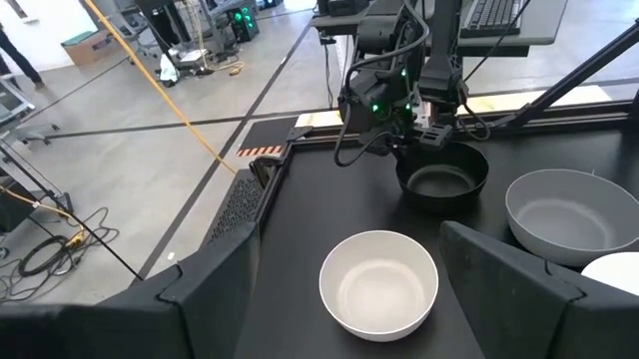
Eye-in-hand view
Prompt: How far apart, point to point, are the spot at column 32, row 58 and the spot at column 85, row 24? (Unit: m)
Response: 0.999 m

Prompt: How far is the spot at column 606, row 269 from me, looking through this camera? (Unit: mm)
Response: 381 mm

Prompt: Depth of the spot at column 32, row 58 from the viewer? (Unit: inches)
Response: 204.7 in

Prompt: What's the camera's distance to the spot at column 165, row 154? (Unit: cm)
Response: 284.3 cm

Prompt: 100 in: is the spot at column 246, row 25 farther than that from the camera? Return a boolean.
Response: true

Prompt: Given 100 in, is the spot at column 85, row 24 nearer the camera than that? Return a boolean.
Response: false

